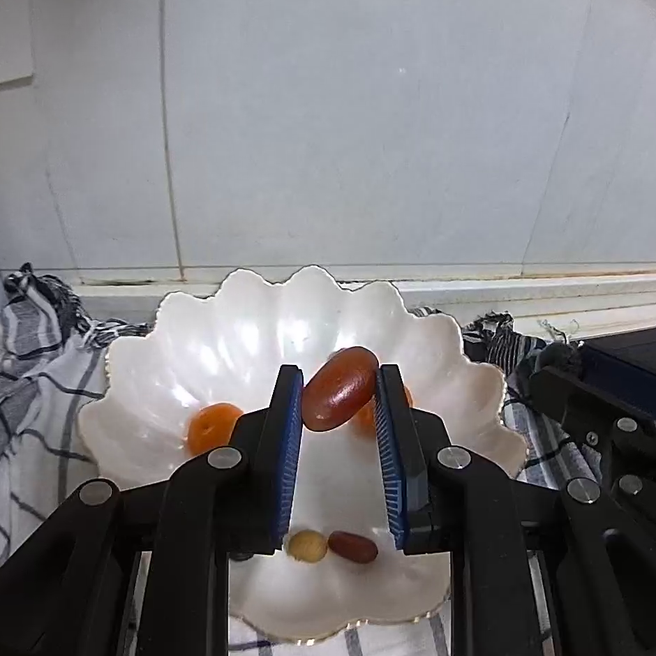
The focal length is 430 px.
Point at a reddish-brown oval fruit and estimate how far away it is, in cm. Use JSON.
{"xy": [336, 393], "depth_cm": 11.4}
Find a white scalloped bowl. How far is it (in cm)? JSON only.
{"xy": [224, 346], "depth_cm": 33.2}
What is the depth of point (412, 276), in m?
0.411
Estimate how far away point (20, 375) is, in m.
0.281
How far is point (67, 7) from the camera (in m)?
0.218
